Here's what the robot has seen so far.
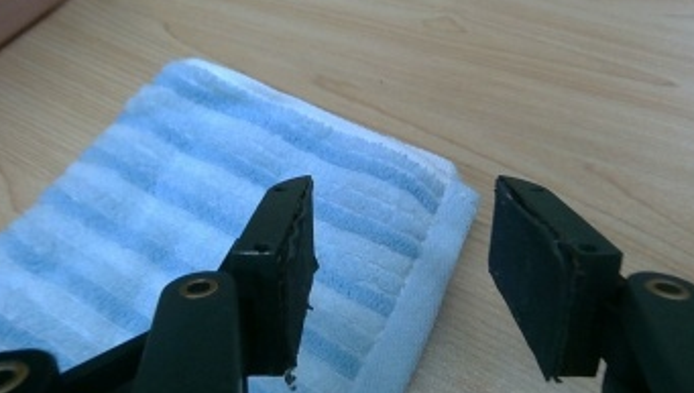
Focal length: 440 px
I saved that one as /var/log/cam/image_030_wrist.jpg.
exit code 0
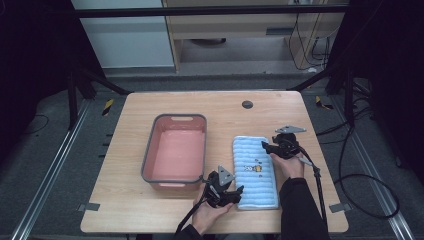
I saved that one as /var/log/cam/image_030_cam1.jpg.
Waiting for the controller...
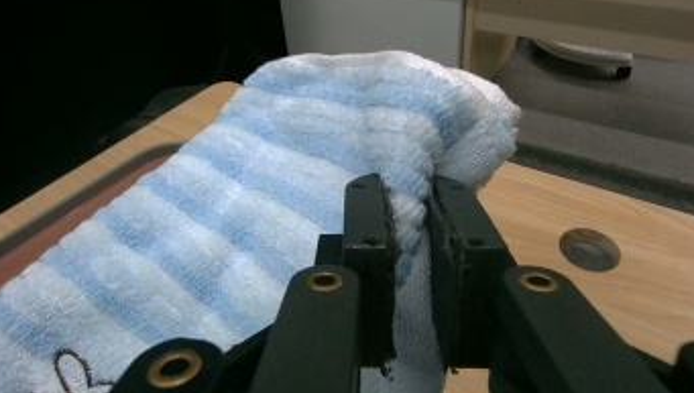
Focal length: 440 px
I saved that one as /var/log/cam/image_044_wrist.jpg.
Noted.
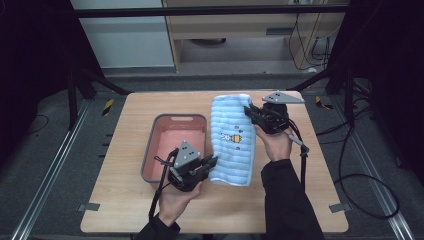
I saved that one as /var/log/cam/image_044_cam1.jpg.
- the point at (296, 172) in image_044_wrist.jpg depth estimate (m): 0.147
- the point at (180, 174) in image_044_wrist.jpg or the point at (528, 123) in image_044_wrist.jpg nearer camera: point at (180, 174) in image_044_wrist.jpg
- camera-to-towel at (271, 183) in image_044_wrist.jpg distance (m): 0.145
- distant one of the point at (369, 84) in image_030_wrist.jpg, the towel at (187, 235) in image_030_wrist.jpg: point at (369, 84) in image_030_wrist.jpg
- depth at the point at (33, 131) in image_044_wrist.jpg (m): 1.349
